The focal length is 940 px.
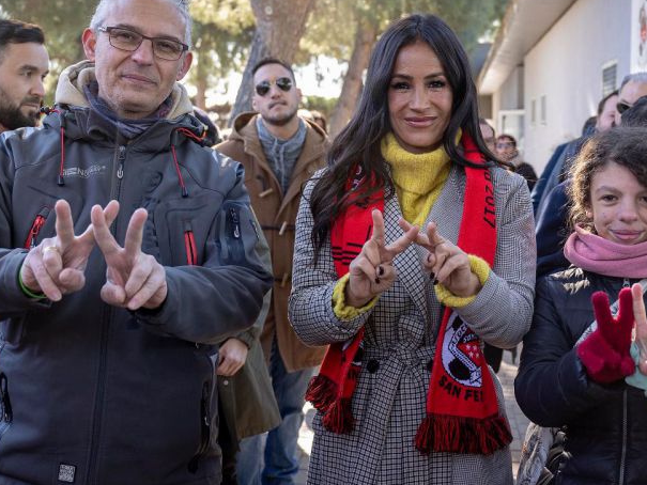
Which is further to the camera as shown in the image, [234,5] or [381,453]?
[234,5]

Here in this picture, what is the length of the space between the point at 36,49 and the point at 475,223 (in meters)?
2.22

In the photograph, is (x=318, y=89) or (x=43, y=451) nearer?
(x=43, y=451)

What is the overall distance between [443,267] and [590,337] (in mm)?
396

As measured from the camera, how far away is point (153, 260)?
2.07 meters

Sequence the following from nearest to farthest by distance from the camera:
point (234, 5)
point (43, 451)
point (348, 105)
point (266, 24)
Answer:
point (43, 451), point (266, 24), point (234, 5), point (348, 105)

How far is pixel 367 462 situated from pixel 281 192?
2.60m

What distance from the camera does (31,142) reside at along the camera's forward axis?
2.41 m

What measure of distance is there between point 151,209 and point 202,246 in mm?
159

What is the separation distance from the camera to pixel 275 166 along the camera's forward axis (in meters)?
5.02

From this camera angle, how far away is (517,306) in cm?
245

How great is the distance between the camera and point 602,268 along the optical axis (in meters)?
2.59

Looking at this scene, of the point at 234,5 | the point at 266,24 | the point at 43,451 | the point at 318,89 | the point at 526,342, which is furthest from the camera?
the point at 318,89

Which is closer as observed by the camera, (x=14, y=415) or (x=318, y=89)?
(x=14, y=415)

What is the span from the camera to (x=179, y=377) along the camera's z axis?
7.63ft

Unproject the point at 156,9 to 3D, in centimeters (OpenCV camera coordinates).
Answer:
(-43, -61, 246)

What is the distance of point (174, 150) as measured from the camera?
8.12 feet

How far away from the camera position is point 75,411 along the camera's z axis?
7.31ft

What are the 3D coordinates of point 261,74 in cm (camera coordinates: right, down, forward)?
(-35, -95, 531)

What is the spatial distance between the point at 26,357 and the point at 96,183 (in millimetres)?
454

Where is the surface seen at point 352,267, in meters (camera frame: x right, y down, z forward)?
(0.07, 0.06, 2.34)

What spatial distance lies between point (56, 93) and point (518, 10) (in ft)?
45.4

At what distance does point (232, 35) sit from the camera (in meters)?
22.8
